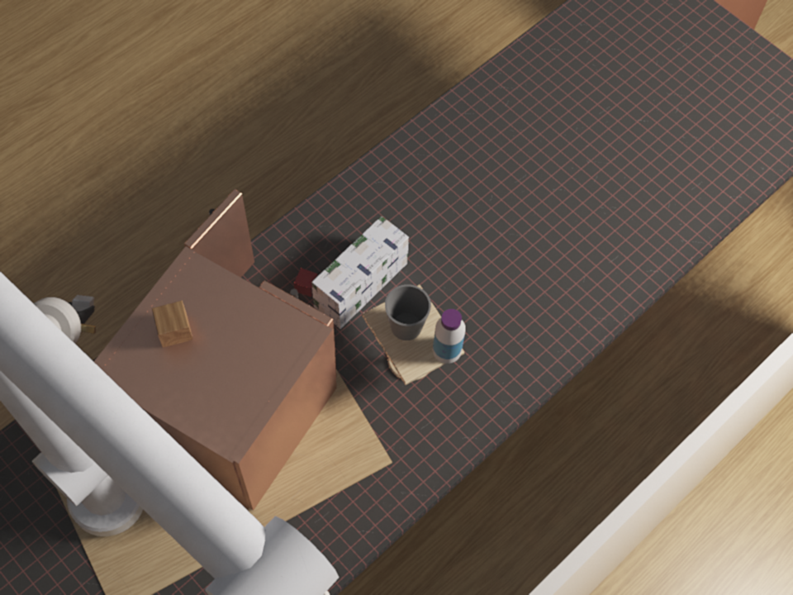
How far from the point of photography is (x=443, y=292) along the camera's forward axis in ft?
6.40

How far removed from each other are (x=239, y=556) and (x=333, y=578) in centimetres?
9.5

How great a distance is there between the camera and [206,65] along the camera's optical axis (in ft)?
10.06

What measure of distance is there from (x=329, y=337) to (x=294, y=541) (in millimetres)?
621

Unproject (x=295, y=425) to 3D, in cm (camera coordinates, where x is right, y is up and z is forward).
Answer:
(-15.5, -19.5, 174.0)

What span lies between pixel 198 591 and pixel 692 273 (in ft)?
5.20

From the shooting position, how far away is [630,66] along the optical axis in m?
2.18

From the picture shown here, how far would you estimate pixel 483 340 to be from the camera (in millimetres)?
1912

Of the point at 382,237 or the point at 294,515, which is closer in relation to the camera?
the point at 294,515

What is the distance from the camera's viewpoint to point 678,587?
245.8 centimetres

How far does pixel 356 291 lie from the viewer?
1.86m

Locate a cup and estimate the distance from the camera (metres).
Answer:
(407,311), 1.801 metres

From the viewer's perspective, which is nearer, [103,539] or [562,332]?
[103,539]

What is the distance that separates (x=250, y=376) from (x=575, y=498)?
115.0 cm

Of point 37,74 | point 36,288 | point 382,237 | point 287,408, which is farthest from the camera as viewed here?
point 37,74

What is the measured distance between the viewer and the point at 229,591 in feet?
3.45

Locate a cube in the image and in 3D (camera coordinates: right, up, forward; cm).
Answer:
(305, 282), at (-15.4, 2.6, 191.9)

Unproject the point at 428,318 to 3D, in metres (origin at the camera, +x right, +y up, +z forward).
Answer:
(0.050, -0.033, 1.806)

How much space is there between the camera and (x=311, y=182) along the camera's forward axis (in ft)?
9.53
